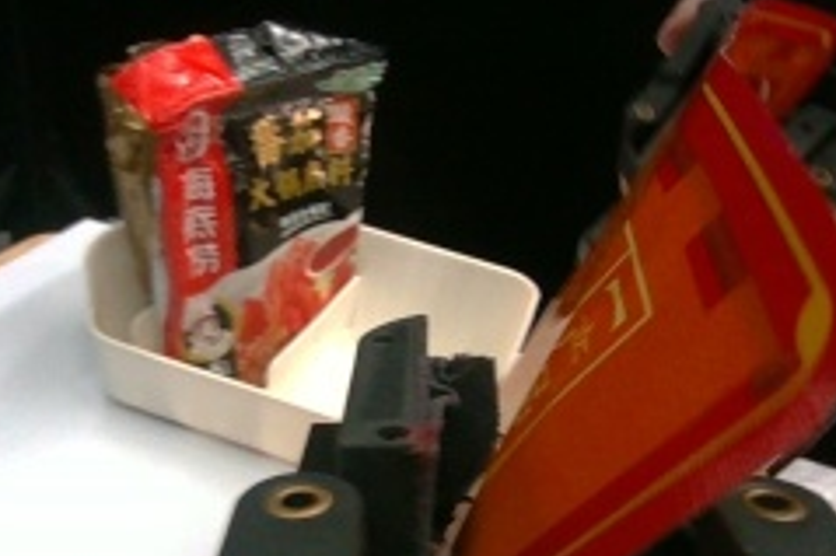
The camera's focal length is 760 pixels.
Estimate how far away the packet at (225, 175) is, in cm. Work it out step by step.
Physical span: about 17.6 cm
Opposite edges: (196, 364), (248, 28)
Span in the image = sqrt((248 - 196)^2 + (364 - 28)^2) = 340 px
Distance from the camera = focal length * physical span / span in the image = 760 * 17.6 / 340 = 39.3 cm
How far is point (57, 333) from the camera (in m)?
0.483
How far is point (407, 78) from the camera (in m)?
0.873
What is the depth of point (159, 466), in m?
0.403
